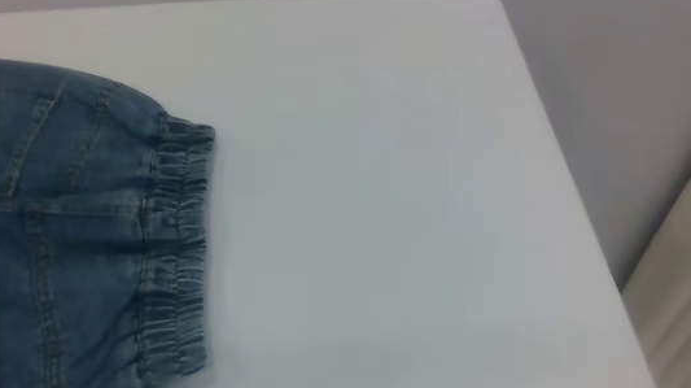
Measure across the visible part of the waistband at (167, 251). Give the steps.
Actual span ≈ 4.1 cm
Opposite edges: (143, 251), (205, 253)
Span in pixels = sqrt((205 - 143)^2 + (253 - 251)^2) = 62 px
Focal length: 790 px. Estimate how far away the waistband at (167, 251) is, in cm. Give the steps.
Distance = focal length * actual span / span in pixels = 790 * 4.1 / 62 = 52.2 cm
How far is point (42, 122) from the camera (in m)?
0.598
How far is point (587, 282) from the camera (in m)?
0.518
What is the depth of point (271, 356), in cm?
48.7
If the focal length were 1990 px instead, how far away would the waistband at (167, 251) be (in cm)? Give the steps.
Distance = focal length * actual span / span in pixels = 1990 * 4.1 / 62 = 131.6 cm
